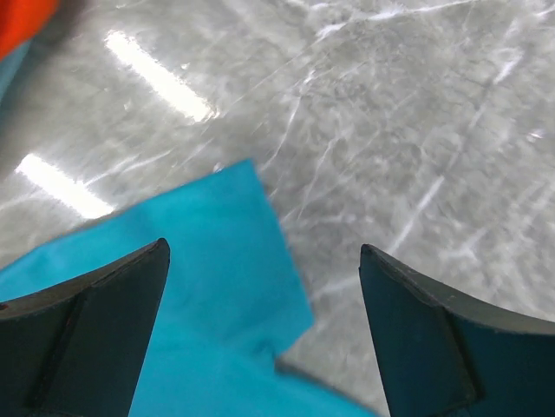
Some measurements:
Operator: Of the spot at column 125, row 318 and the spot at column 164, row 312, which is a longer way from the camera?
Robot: the spot at column 164, row 312
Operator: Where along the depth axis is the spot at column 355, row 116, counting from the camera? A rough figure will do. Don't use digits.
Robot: two hundred forty-one millimetres
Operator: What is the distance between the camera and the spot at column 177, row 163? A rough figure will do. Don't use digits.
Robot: two hundred twenty-seven millimetres
